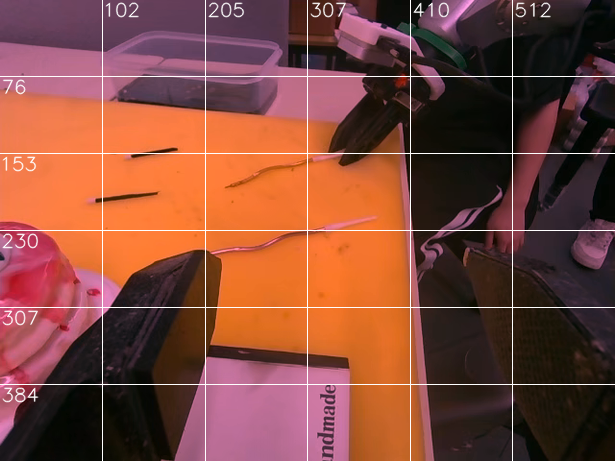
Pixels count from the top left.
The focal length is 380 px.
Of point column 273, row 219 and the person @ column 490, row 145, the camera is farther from the person @ column 490, row 145.
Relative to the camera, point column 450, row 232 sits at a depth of 85cm.
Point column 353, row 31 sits 31cm from the camera.
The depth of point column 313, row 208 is 32cm.
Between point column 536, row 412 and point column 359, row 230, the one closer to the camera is point column 536, row 412.
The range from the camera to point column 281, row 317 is 24cm.
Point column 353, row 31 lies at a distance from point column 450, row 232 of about 64cm.
